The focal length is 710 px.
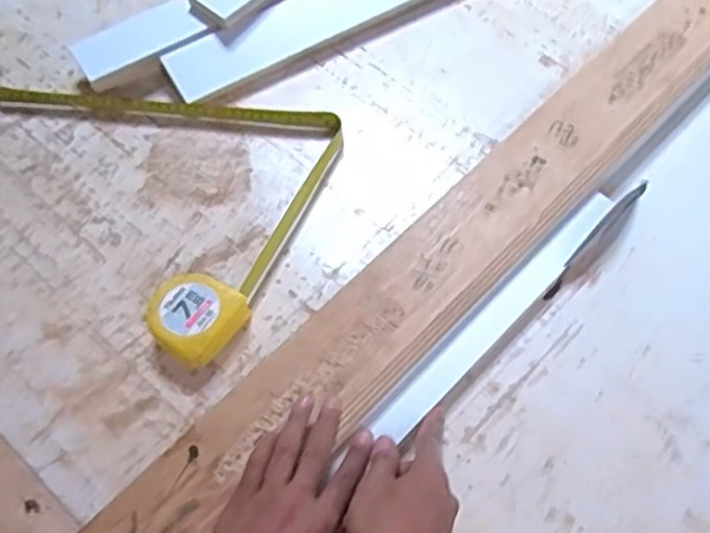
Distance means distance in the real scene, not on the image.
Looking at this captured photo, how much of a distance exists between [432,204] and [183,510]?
364 mm

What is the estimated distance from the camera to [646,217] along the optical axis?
27.14 inches

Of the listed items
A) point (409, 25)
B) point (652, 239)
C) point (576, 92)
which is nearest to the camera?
point (652, 239)

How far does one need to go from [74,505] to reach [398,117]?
1.587 feet

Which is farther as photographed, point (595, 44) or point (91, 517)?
point (595, 44)

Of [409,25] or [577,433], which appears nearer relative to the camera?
[577,433]

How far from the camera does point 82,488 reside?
1.939 feet

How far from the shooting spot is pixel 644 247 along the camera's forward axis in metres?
0.672

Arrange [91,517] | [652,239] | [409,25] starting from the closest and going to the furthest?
[91,517]
[652,239]
[409,25]

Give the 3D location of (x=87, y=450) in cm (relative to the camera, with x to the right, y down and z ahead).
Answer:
(-22.4, 15.7, 61.0)

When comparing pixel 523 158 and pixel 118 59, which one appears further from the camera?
pixel 118 59

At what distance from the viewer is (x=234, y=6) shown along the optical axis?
0.807 meters

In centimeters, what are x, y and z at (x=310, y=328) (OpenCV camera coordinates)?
(-3.7, 5.7, 63.3)

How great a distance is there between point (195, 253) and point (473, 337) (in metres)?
0.279

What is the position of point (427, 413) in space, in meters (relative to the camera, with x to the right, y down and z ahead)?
(0.062, 0.124, 0.585)

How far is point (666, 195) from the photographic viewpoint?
0.700 m

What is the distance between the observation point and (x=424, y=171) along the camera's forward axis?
2.394 feet

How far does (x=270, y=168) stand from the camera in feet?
2.447

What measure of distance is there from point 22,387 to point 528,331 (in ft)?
1.480

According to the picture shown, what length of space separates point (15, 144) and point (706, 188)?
711 mm

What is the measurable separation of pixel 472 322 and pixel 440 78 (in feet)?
0.996

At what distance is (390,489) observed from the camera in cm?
50.8

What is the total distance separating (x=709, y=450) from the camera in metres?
0.570
